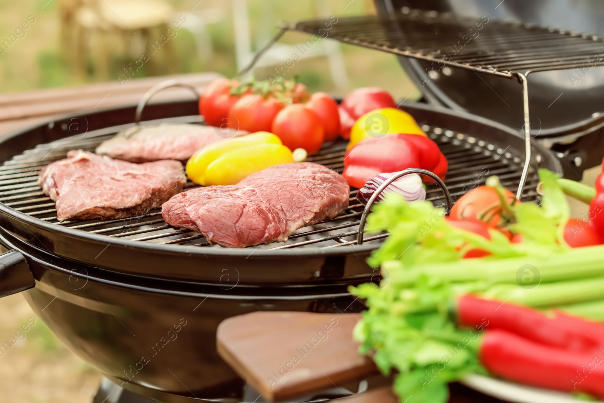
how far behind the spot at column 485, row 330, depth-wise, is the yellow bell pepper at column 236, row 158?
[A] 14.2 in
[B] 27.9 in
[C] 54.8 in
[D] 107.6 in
[A] 14.2 in
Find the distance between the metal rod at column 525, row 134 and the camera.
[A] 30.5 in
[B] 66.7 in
[A] 30.5 in
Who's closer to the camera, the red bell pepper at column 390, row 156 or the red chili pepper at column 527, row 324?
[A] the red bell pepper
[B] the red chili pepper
[B] the red chili pepper
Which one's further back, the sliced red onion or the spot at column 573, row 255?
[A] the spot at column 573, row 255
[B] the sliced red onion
[B] the sliced red onion
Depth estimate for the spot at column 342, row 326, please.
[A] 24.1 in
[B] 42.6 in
[A] 24.1 in
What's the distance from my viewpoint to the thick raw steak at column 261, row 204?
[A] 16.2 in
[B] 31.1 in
[B] 31.1 in
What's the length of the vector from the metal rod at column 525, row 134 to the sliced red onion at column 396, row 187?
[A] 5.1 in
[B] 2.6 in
[A] 5.1 in
